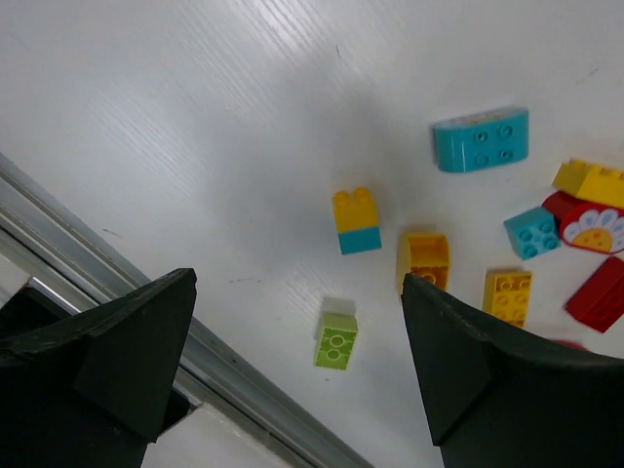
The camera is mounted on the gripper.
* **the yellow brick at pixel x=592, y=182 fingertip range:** 9.9 inches
